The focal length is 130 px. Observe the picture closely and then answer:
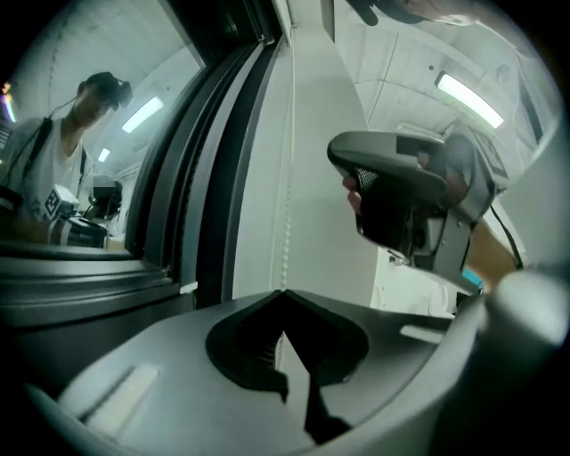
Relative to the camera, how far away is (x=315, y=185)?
0.211 metres

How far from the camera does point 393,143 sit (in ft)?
0.249

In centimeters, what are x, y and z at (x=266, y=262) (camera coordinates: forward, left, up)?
(21.2, 2.7, -5.8)

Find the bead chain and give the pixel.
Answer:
[286,240]

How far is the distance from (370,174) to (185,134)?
28.0 cm

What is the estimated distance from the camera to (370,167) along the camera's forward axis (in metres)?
0.095

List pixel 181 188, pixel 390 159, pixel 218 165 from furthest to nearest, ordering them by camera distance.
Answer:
pixel 218 165, pixel 181 188, pixel 390 159

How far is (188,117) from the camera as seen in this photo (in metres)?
0.180

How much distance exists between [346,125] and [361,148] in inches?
7.44

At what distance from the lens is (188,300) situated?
0.589 feet

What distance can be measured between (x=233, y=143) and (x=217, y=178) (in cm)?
7.1

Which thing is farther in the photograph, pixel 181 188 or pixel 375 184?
pixel 181 188

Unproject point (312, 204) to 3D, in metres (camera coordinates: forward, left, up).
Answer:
(0.208, -0.046, 0.035)

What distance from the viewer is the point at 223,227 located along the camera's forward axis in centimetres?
20.0

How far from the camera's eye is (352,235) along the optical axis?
190 millimetres

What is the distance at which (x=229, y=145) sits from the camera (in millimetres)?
212

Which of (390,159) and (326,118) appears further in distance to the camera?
(326,118)

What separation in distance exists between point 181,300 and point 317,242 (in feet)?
0.767
